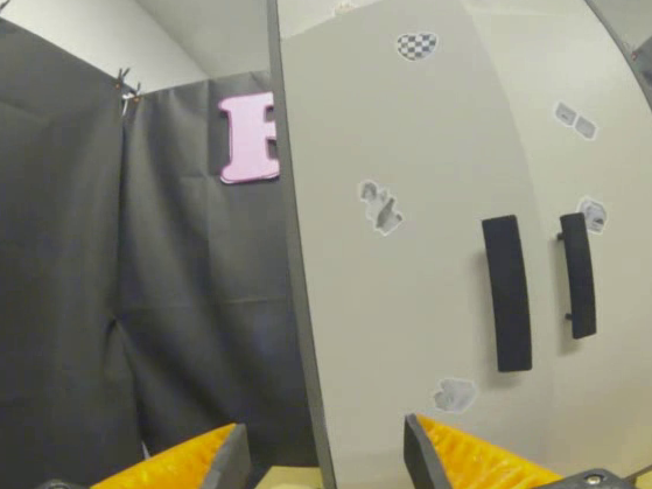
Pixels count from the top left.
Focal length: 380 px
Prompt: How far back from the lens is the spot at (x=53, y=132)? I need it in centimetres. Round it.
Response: It's about 79 centimetres away.

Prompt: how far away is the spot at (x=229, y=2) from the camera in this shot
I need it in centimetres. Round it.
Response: Its depth is about 205 centimetres.

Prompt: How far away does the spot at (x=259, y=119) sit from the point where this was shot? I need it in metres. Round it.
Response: I'd say 1.07 metres.

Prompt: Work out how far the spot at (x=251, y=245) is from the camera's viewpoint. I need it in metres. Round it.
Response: I'd estimate 0.97 metres.

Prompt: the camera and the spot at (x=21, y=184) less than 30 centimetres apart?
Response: no

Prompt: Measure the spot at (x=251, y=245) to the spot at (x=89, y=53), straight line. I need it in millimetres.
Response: About 1487 millimetres.

